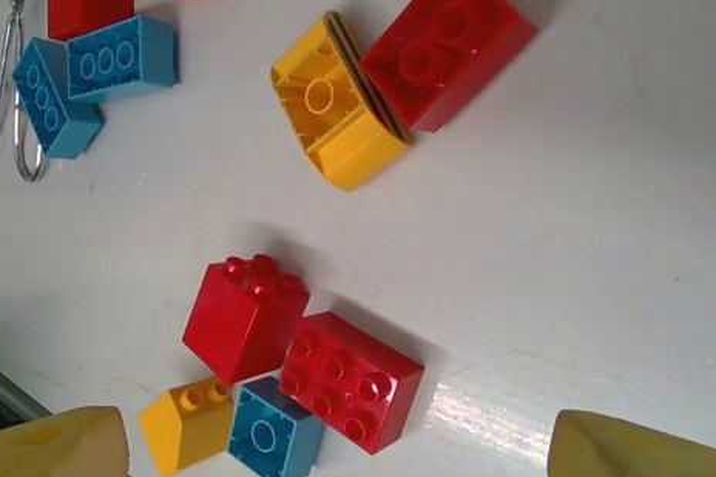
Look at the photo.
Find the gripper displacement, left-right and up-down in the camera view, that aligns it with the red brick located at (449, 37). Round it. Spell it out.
Four centimetres to the right; four centimetres up.
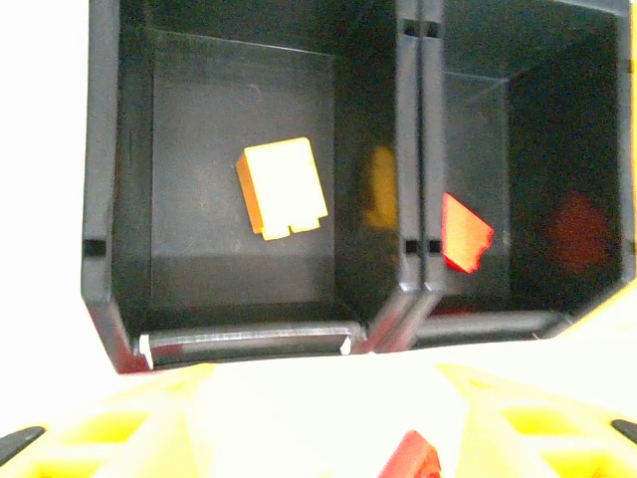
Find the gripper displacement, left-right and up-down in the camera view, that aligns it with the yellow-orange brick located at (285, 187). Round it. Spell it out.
Two centimetres to the left; one centimetre up.
